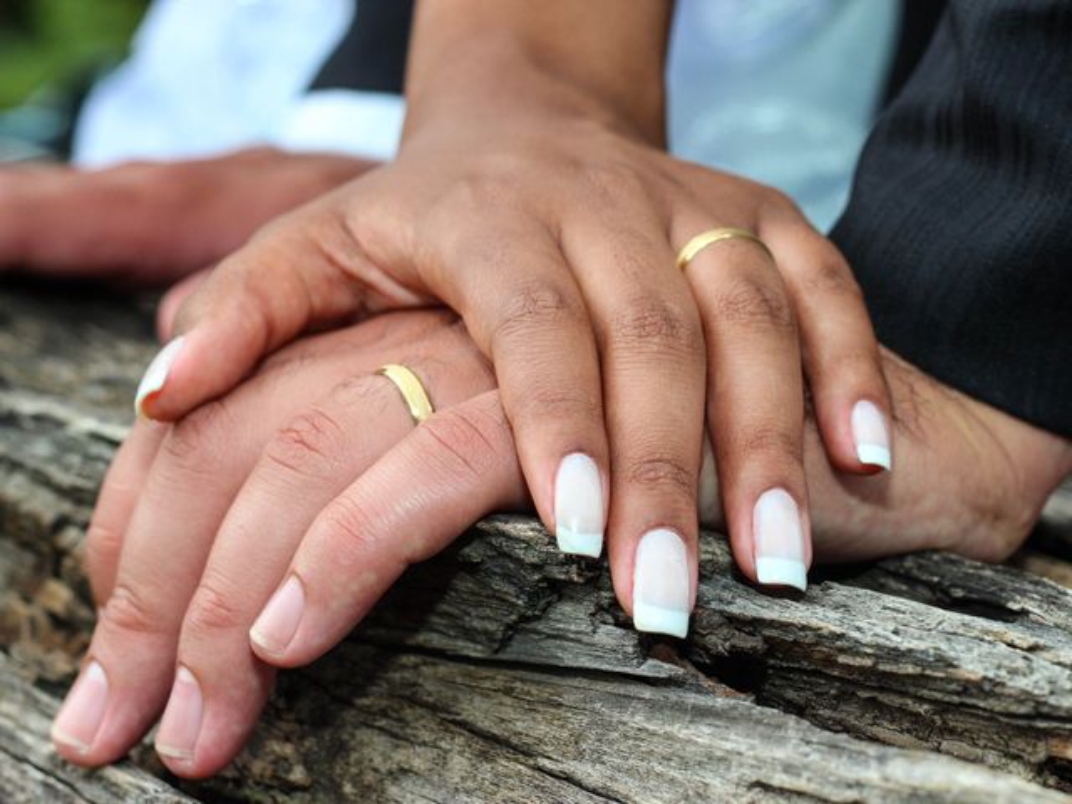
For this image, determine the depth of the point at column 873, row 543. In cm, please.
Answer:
37.6 cm.
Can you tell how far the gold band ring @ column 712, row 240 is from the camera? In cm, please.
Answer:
37.6 cm.
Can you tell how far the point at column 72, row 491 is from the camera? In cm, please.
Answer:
43.2 cm.
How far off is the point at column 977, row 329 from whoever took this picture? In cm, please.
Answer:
37.7 cm.
